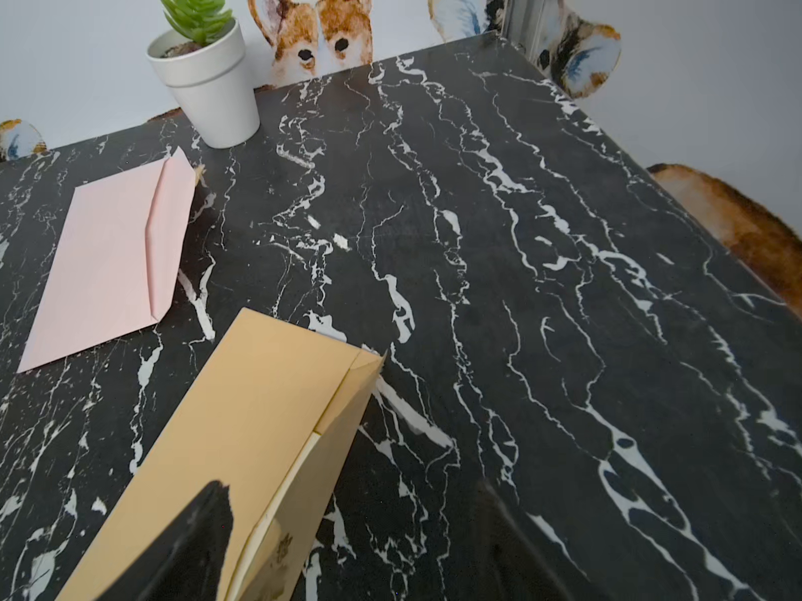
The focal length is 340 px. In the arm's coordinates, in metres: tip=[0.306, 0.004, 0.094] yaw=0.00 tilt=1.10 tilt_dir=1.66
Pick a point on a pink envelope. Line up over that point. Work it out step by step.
Pink envelope: pixel (109, 270)
Spot straight below the gripper: (383, 526)
Gap right in the picture: about -0.230 m
Gap up in the picture: about 0.177 m
Picture right, in the arm's axes = (cos(yaw), sin(yaw)) = (cos(0.00), sin(0.00)) = (1.000, 0.000)
Picture up, in the arm's axes = (-sin(yaw), cos(yaw)) = (0.000, 1.000)
Move = gap right * picture right + gap up * picture up = -0.230 * (1.000, 0.000) + 0.177 * (0.000, 1.000) = (-0.230, 0.177) m
New position = tip + move = (0.306, 0.004) + (-0.230, 0.177) = (0.076, 0.181) m
Length of the move = sqrt((-0.230)^2 + 0.177^2) = 0.290 m
Lined up before moving (within 0.02 m)? 0.290 >= 0.02, so no
